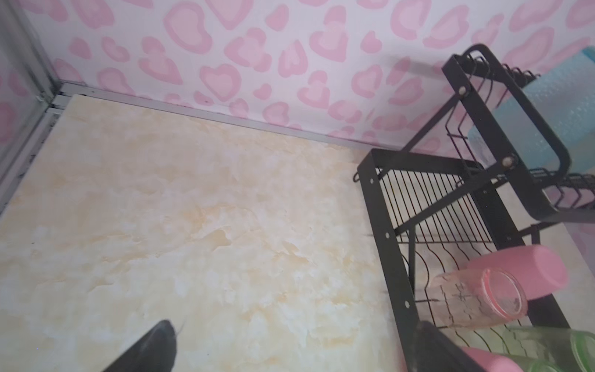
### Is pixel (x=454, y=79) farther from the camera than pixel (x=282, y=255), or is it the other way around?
I'd go with pixel (x=282, y=255).

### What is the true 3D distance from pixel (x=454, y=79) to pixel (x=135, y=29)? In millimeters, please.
About 457 millimeters.

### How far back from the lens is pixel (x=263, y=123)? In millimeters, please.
That's 524 millimeters.

